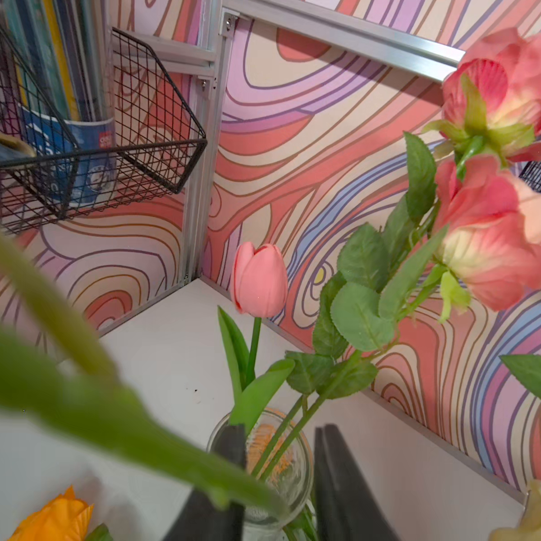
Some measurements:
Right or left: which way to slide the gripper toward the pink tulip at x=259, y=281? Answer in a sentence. To line up with the pink tulip at x=259, y=281, the gripper must shift left.
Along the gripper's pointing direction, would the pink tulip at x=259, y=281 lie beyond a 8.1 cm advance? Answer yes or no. yes
